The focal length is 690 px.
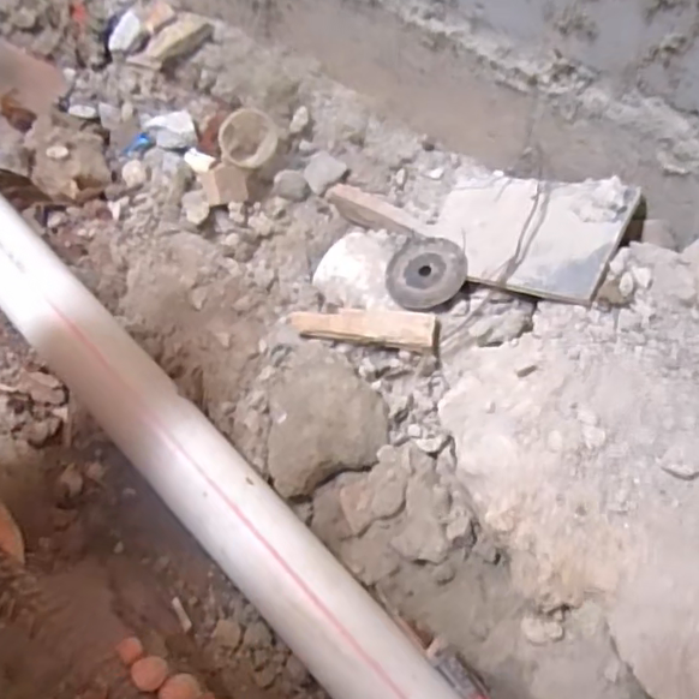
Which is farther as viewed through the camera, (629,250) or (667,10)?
(629,250)

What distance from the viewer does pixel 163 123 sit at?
921 mm

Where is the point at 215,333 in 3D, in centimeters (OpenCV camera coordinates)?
(-15.3, -1.9, 78.5)

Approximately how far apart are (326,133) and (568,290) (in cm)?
39.2

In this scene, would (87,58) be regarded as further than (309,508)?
Yes

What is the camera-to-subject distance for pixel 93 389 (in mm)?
739

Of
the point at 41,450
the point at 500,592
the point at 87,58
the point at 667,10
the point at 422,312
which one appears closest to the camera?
the point at 667,10

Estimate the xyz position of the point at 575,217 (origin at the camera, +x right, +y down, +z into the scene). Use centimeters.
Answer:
(22.3, -12.9, 67.7)

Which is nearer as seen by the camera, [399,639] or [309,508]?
[399,639]

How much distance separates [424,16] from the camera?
0.710 meters

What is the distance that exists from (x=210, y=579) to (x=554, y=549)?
0.377 meters

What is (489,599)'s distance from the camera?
64.2cm

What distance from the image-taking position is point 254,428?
0.742 metres

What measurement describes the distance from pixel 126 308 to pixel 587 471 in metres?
0.571

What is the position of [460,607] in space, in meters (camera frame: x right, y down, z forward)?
(0.106, 0.246, 0.658)

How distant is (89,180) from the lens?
0.886 meters

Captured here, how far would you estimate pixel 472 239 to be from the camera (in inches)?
28.80

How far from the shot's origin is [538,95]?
0.671m

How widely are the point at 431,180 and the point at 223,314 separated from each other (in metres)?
0.292

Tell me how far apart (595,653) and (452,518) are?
0.167 m

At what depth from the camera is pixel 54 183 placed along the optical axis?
2.891ft

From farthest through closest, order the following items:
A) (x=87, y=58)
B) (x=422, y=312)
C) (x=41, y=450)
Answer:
(x=87, y=58) → (x=41, y=450) → (x=422, y=312)

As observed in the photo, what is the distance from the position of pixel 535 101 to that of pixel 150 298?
19.17 inches
